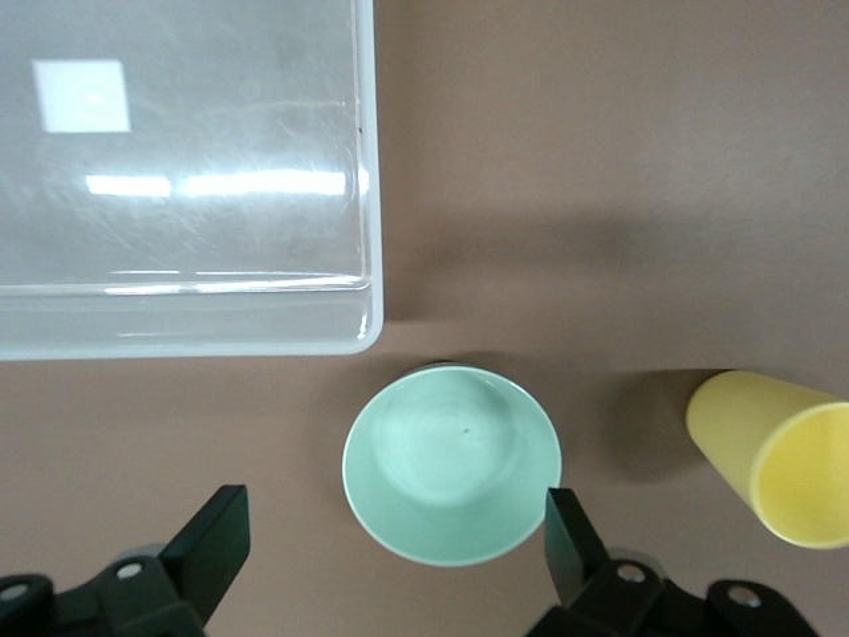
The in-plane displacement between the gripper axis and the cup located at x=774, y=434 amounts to 17.3 cm right and 0.3 cm up.
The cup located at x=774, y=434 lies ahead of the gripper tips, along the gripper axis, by 7.7 cm.
